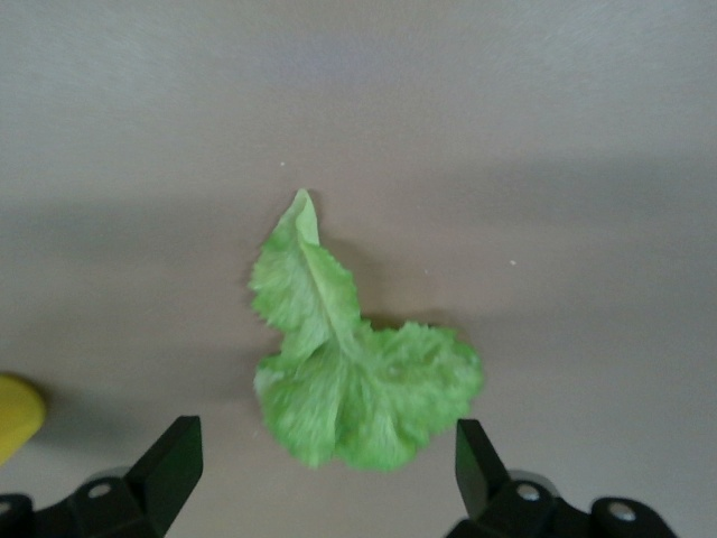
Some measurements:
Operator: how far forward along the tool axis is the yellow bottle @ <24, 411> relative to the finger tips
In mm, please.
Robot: Approx. 79 millimeters.
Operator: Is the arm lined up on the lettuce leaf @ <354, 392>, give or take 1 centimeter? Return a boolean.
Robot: False
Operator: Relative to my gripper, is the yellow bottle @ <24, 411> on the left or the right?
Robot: Left for the yellow bottle @ <24, 411>.
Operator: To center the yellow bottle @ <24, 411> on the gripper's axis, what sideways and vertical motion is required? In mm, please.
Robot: It's 180 millimeters left and 30 millimeters down.
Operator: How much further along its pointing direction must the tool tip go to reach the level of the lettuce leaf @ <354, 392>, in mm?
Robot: Around 80 millimeters to go.
